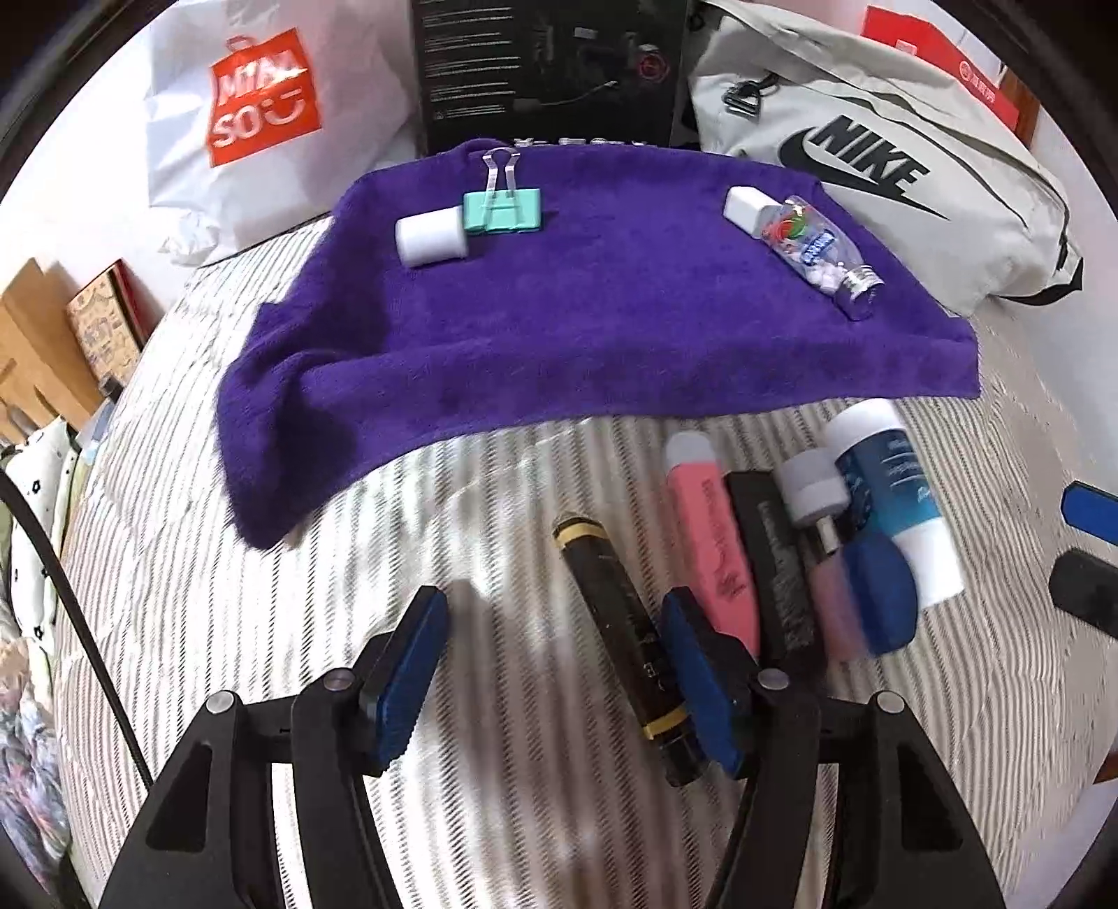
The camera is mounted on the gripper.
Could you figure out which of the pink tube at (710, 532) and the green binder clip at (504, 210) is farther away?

The green binder clip.

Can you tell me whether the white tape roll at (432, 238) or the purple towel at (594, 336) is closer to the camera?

The purple towel.

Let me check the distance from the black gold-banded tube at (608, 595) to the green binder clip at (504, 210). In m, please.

0.211 metres.

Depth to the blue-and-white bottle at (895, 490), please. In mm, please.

106 millimetres.

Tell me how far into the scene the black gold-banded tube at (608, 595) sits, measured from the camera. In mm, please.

113 millimetres.

